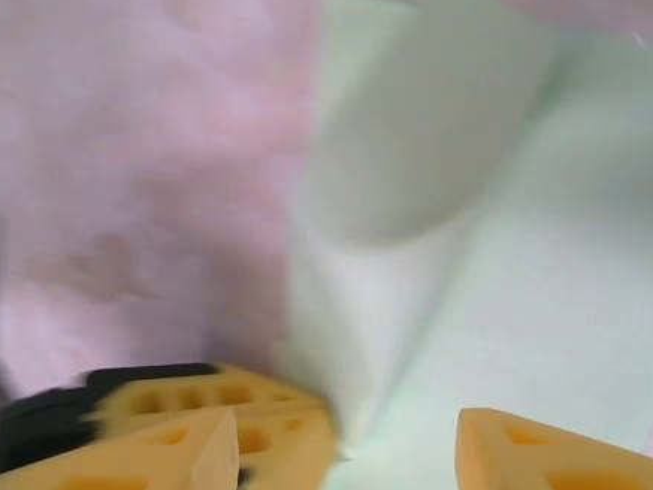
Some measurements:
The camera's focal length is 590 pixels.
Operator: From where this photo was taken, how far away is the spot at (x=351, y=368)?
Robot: around 169 millimeters
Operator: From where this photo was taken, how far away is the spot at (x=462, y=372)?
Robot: around 149 millimeters
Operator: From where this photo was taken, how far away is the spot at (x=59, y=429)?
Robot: around 153 millimeters
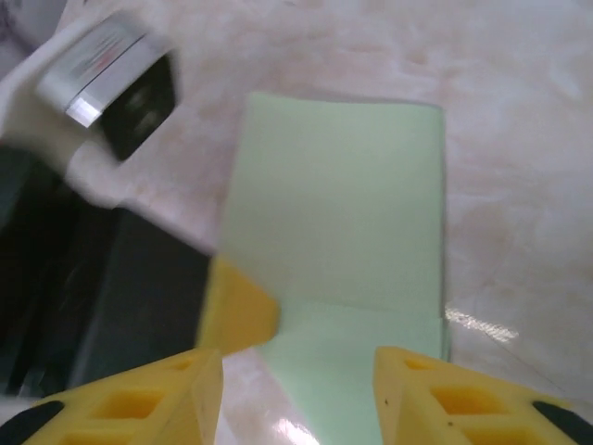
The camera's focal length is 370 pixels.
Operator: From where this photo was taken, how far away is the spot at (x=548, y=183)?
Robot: around 145 millimeters
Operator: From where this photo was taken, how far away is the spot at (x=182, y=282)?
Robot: around 115 millimeters
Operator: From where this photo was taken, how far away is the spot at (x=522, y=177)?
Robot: around 150 millimeters
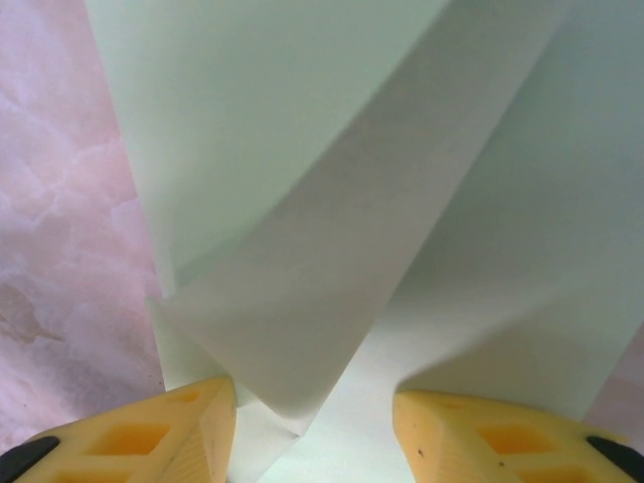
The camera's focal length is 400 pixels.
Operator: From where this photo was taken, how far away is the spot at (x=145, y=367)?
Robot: around 127 millimeters
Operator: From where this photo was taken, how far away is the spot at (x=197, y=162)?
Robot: around 75 millimeters
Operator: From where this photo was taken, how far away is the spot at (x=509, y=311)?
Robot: around 66 millimeters
